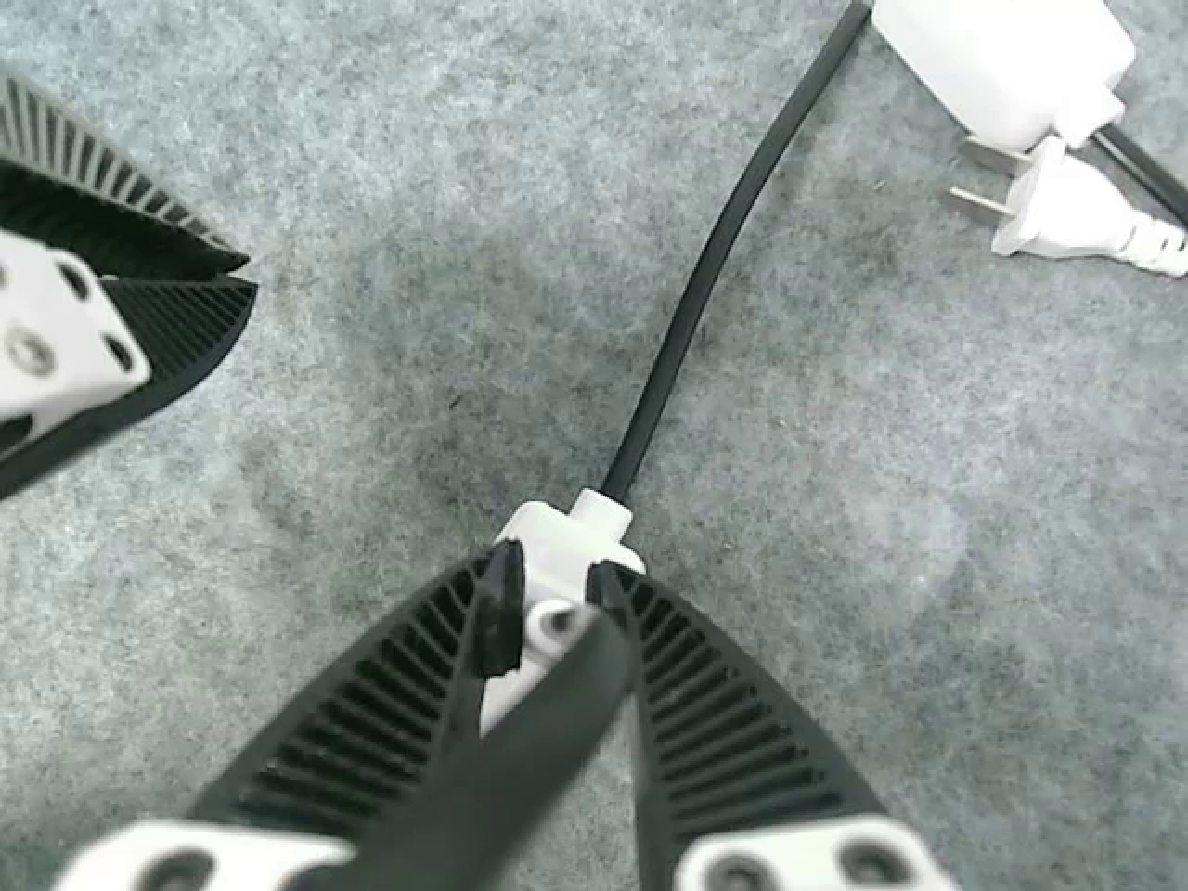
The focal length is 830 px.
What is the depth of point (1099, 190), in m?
0.171
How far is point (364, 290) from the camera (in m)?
0.192
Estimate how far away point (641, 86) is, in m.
0.196
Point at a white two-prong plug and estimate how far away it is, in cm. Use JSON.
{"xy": [1062, 212], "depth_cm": 17.1}
